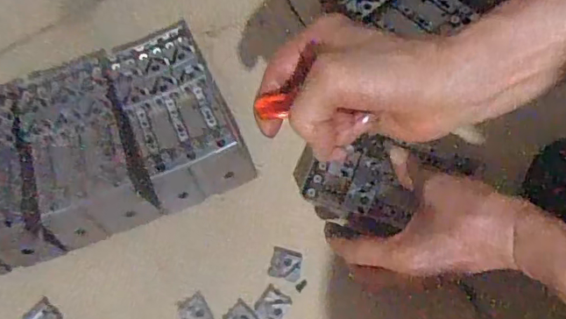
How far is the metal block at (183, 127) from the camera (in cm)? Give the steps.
Endpoints: (137, 40), (207, 196)
Actual span ≈ 14.9 cm
Span in the image = √((207 - 137)² + (196 - 40)²) = 171 px
Focal length ≈ 530 px
Depth = focal length · actual span / span in the image = 530 · 14.9 / 171 = 46.2 cm
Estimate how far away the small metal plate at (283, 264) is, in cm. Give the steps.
Endpoints: (270, 260), (301, 268)
Actual span ≈ 2.7 cm
Span in the image = √((301 - 270)² + (268 - 260)²) = 32 px
Depth = focal length · actual span / span in the image = 530 · 2.7 / 32 = 44.7 cm
